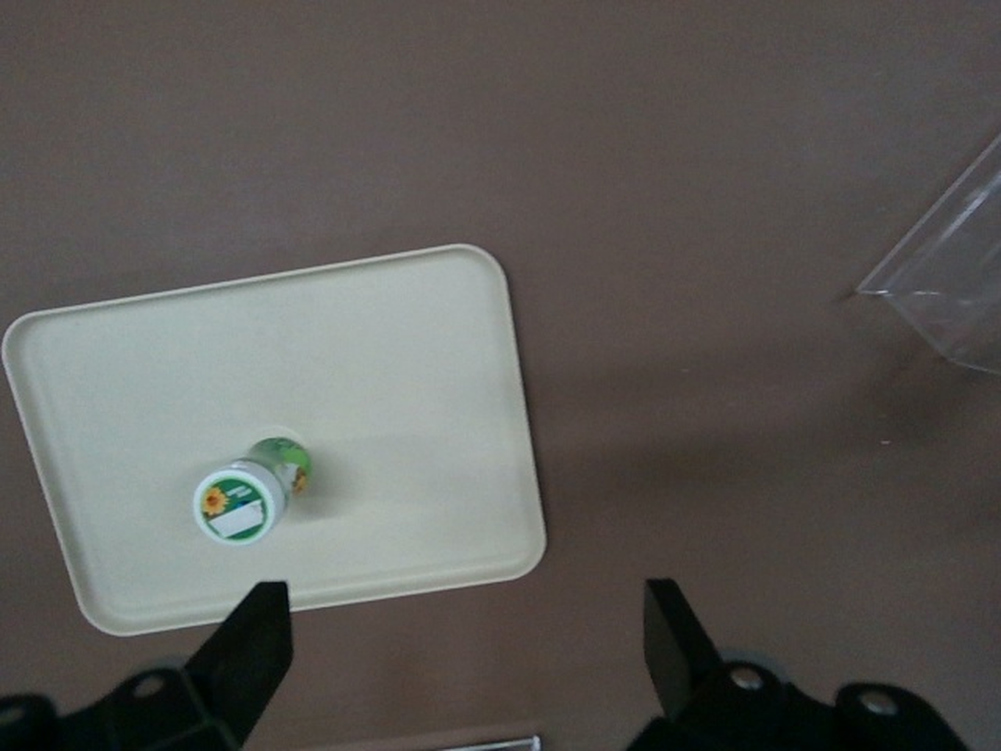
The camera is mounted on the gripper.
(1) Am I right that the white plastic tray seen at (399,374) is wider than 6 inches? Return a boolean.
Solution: true
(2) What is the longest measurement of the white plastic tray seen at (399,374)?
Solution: about 15.1 inches
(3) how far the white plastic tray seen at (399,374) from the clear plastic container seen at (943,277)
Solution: about 16.7 inches
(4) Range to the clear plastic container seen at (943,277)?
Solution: about 18.1 inches
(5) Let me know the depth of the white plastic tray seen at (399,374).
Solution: about 18.2 inches
